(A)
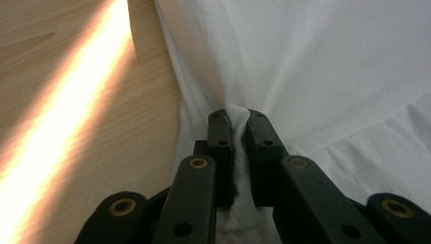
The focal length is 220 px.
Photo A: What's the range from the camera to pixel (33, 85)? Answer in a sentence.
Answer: Pixel (33, 85) lies at roughly 132 millimeters from the camera.
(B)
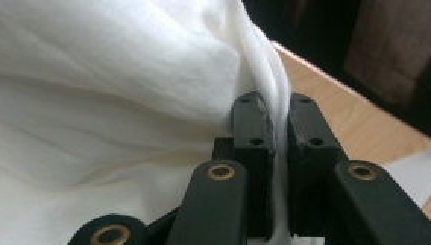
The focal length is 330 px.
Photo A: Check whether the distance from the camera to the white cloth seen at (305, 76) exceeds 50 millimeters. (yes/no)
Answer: yes
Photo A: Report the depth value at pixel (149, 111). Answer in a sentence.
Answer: The z-distance from the camera to pixel (149, 111) is 125 millimeters.
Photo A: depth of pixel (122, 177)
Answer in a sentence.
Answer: The range from the camera to pixel (122, 177) is 109 millimeters.
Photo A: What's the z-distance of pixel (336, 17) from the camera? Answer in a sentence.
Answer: Pixel (336, 17) has a depth from the camera of 147 millimeters.
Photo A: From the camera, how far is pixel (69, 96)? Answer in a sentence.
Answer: Looking through the camera, pixel (69, 96) is about 128 millimeters away.
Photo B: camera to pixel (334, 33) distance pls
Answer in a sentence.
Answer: The camera depth at pixel (334, 33) is 1383 millimeters.
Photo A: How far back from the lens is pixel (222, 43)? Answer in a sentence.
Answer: Along the camera's viewing axis, pixel (222, 43) is 120 millimeters out.
